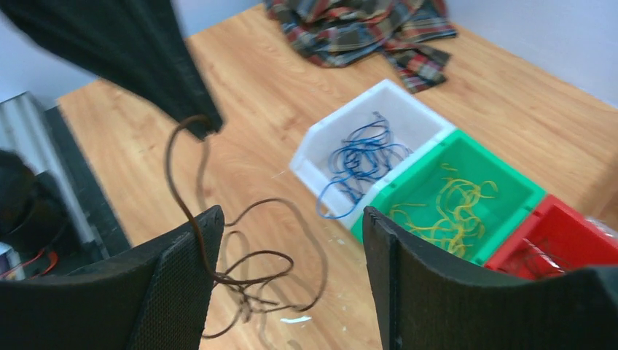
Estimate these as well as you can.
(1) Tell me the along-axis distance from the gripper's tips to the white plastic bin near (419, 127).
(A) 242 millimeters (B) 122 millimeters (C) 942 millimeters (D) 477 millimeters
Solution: A
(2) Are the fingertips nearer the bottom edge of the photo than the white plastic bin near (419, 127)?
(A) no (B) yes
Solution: B
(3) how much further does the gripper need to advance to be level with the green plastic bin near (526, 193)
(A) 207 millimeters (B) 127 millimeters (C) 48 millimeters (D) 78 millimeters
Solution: B
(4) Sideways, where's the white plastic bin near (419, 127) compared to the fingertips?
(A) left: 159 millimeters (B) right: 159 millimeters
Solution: B
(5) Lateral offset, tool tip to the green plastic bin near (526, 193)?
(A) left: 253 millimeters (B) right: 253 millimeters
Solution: B
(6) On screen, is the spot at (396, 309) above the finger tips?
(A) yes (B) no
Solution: B
